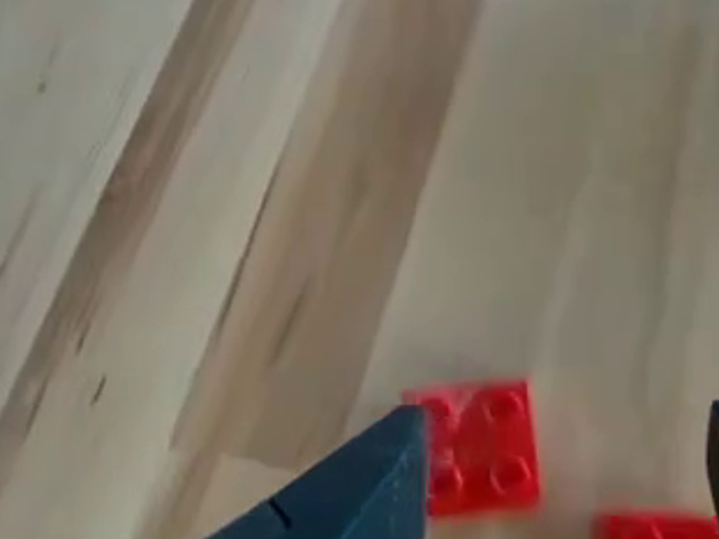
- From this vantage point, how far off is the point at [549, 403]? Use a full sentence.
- The z-distance from the camera to the point at [549, 403] is 197 millimetres.
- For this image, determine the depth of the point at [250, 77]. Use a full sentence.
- The distance from the camera to the point at [250, 77] is 240 millimetres.
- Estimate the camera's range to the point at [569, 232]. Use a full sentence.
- The camera is separated from the point at [569, 232] by 212 millimetres.
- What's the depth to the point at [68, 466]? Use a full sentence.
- In camera coordinates, the point at [68, 466] has a depth of 207 millimetres.
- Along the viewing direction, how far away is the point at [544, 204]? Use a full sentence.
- Seen from the camera, the point at [544, 204] lies at a depth of 216 millimetres.
